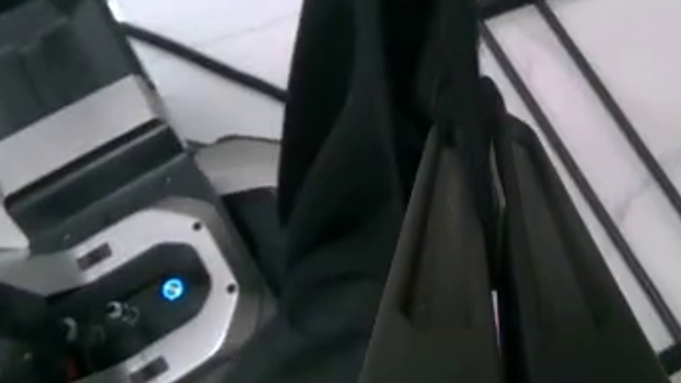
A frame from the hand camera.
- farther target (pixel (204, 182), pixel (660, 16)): pixel (660, 16)
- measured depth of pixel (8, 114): 57.4 cm
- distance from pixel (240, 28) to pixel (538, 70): 56.0 cm
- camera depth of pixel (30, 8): 59.5 cm
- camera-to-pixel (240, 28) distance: 120.4 cm
